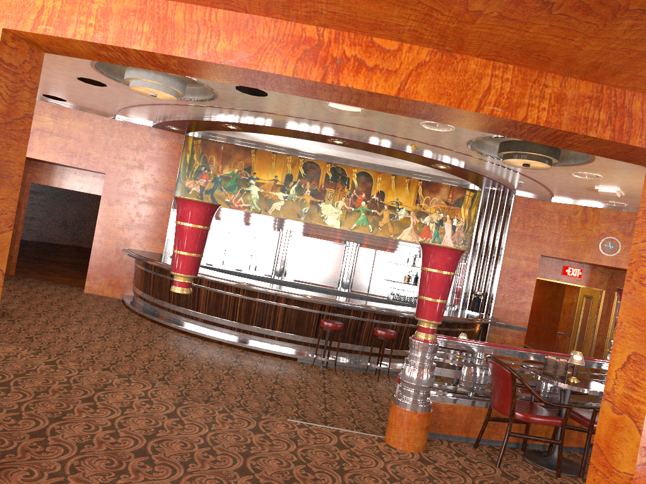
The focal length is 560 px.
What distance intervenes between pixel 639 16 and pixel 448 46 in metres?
0.63

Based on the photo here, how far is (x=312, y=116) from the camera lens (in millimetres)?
7941

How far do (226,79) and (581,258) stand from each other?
1042cm

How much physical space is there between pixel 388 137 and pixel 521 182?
3121mm

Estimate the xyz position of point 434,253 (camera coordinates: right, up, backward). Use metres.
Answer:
(0.87, -0.03, -4.34)

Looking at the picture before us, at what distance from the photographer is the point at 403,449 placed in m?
4.34

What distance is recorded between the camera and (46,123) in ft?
35.3

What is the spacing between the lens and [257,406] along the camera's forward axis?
6.04 meters

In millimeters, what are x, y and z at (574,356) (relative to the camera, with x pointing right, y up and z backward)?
(2092, -888, -4655)

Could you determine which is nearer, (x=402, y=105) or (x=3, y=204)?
(x=402, y=105)

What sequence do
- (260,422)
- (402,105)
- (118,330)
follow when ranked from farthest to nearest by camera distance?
(118,330)
(260,422)
(402,105)

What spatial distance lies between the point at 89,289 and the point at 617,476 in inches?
427

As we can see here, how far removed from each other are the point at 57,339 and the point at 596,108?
7.03m

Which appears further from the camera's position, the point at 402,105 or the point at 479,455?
the point at 479,455

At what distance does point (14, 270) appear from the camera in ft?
38.6

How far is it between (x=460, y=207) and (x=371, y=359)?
4292 millimetres

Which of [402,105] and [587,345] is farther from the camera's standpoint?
[587,345]

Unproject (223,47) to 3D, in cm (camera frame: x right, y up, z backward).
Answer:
(-37, 75, -207)

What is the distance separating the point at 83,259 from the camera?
17781 mm

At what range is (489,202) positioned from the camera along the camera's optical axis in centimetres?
1152

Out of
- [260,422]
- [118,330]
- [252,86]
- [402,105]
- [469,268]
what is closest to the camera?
[402,105]

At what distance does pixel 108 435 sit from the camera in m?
3.59

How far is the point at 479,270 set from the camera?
11.5 m
